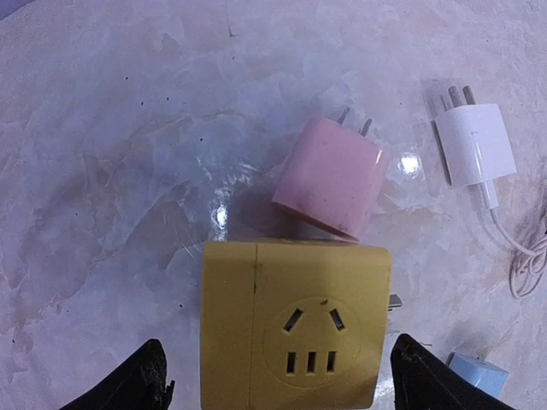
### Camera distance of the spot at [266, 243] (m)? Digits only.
0.087

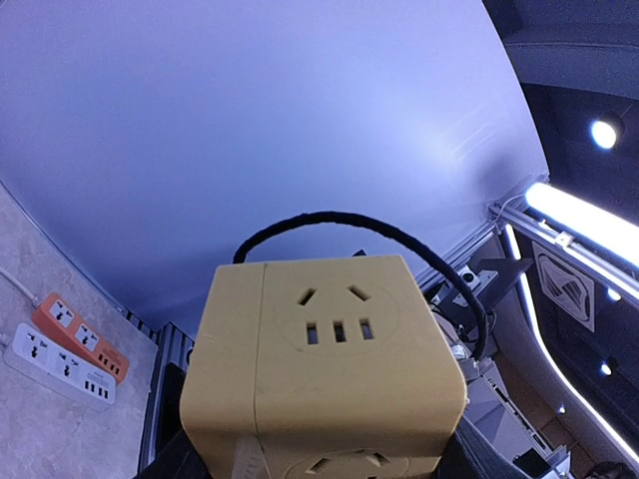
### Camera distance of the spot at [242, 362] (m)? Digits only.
0.072

